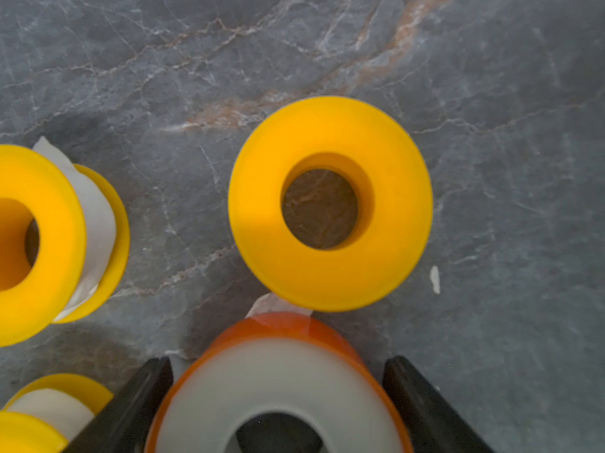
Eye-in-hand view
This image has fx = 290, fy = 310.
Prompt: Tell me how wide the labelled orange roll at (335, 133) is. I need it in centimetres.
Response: approximately 5.8 centimetres

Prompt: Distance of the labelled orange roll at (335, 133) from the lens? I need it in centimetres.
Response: approximately 8.6 centimetres

